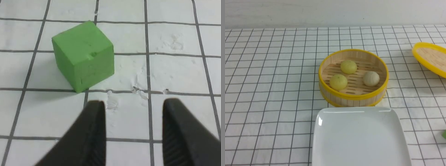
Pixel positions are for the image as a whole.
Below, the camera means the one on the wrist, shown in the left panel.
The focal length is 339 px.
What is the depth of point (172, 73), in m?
0.26
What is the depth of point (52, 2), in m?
0.32
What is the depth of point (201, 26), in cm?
29.8
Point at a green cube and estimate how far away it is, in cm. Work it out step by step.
Position in the image: (83, 56)
Endpoints: (70, 28), (99, 82)
Size in pixels = sqrt((99 - 70)^2 + (82 - 28)^2) = 61 px
Physical size ≈ 4.5 cm
Depth = focal length * physical size / size in pixels = 339 * 4.5 / 61 = 25.0 cm
